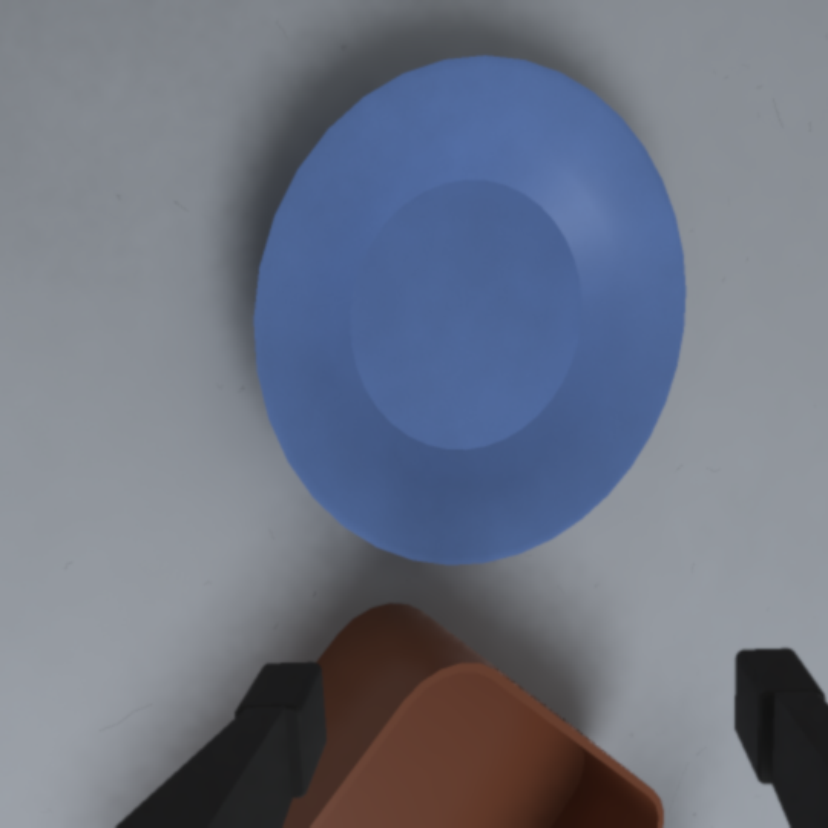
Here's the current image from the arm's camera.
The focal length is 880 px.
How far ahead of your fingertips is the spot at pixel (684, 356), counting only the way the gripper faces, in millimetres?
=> 219
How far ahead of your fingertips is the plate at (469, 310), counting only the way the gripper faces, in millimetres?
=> 156
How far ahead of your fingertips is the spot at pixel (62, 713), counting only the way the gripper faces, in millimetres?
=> 93
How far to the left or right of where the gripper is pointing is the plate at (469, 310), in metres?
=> left by 0.02
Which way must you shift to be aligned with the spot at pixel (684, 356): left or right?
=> right
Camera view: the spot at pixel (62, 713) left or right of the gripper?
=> left
